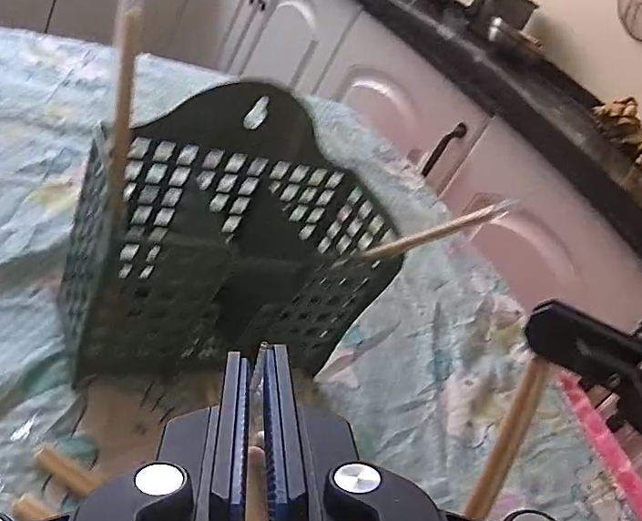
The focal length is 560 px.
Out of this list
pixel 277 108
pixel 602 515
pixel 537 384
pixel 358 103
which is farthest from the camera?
pixel 358 103

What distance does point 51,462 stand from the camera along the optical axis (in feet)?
0.779

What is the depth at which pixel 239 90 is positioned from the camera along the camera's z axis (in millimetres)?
290

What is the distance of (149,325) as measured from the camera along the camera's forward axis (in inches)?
11.07

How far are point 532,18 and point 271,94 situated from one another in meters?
1.269

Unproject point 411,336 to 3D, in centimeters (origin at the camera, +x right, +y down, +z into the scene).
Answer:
(7.8, 6.5, 47.5)

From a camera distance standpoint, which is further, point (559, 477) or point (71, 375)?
point (559, 477)

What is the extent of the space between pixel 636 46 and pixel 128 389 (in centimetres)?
126.7

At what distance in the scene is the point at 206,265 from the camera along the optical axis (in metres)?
0.266

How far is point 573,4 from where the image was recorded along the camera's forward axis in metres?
1.192

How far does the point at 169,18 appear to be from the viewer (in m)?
1.645

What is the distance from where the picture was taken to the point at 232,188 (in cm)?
33.2

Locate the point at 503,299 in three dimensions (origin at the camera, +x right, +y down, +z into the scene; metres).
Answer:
(0.203, 0.043, 0.601)

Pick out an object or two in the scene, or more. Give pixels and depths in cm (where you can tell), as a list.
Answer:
- black counter [522, 87]
- dark green perforated utensil basket [221, 242]: 27.1 cm

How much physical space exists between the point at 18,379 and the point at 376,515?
0.254m

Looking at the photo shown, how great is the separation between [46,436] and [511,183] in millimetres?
656

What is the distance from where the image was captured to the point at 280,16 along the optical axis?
121.1 cm

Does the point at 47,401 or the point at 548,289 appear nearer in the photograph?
the point at 47,401
